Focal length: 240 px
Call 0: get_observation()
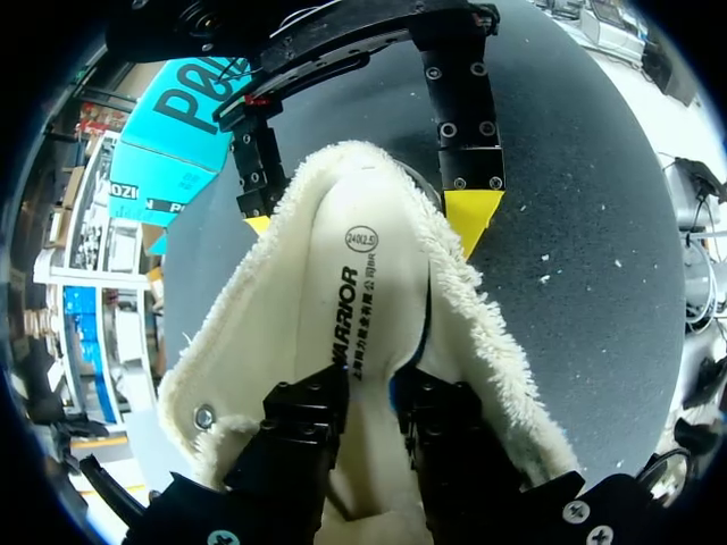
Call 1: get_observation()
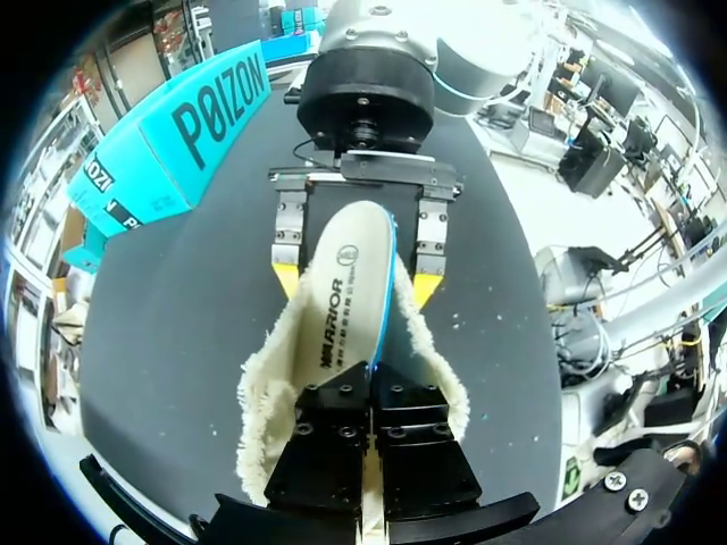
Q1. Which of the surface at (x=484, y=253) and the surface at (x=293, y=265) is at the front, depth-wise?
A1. surface at (x=293, y=265)

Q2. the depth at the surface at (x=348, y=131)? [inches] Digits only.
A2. 5

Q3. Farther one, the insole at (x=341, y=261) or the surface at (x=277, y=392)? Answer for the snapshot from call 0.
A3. insole at (x=341, y=261)

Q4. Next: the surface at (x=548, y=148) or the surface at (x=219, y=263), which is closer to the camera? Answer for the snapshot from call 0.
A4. surface at (x=548, y=148)

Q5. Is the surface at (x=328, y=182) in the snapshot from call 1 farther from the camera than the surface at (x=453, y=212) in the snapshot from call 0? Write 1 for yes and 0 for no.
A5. 1

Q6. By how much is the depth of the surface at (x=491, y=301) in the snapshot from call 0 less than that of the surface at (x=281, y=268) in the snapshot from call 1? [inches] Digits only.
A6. 2

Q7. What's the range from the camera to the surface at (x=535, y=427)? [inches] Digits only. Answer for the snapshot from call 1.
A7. 6

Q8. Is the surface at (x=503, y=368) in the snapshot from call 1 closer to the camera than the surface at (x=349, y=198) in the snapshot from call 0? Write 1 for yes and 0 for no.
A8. 0

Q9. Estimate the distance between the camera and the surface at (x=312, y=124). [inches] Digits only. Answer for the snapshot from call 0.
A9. 7

